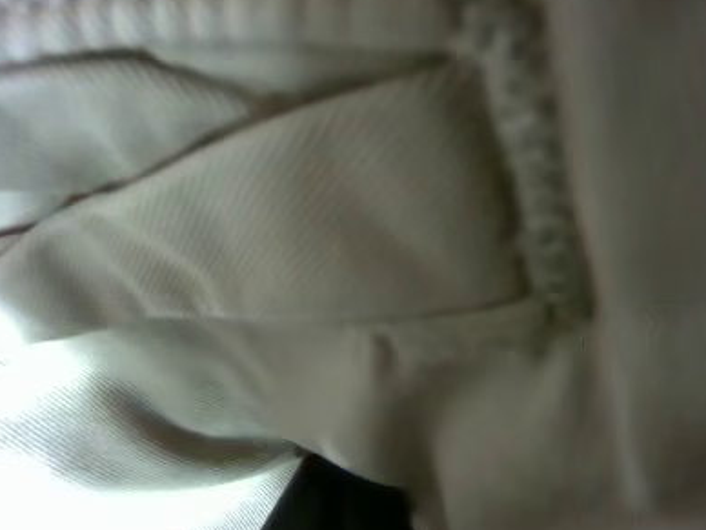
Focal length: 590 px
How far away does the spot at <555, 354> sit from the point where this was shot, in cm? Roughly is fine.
9 cm

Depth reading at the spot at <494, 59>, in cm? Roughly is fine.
7 cm

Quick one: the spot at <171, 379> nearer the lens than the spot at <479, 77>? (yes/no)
no

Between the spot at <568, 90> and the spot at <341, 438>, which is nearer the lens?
the spot at <568, 90>

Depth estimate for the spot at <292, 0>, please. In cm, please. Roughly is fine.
7 cm

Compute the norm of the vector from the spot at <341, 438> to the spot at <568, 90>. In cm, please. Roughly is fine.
6 cm

